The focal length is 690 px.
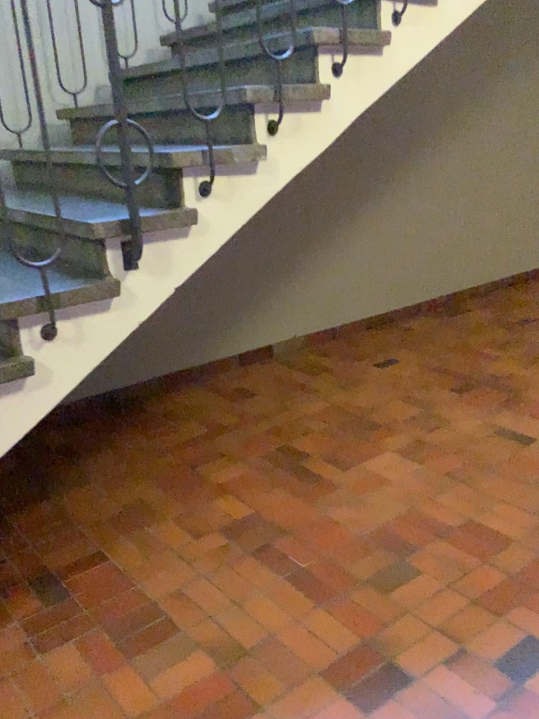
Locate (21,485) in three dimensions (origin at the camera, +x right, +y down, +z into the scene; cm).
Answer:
(-114, 58, 312)

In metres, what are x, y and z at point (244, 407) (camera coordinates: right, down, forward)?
(-0.14, 0.27, 3.86)

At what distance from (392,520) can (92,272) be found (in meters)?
1.52

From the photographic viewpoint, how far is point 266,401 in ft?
12.9

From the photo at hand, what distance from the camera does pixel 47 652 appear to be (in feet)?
6.95

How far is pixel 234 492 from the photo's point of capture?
3.01 m

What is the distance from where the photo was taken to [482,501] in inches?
112

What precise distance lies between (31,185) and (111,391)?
1662mm

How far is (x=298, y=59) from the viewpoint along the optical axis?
234cm

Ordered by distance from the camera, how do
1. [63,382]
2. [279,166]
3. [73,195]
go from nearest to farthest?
[63,382], [279,166], [73,195]

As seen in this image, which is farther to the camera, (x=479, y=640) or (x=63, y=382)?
(x=479, y=640)

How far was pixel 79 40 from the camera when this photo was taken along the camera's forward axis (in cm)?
338

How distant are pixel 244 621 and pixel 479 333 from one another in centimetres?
327

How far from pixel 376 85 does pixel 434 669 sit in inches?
77.1

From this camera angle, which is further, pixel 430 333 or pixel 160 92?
pixel 430 333

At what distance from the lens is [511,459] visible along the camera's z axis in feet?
10.4

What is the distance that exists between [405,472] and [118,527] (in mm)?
1280

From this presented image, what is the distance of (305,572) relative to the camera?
245cm

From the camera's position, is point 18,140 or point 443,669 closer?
point 443,669

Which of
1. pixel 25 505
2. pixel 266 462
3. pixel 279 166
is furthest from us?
pixel 266 462

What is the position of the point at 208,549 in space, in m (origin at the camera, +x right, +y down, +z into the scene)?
(-0.23, 0.73, 2.61)

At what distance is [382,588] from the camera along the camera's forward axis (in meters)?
2.35

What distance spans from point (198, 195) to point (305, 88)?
552 millimetres
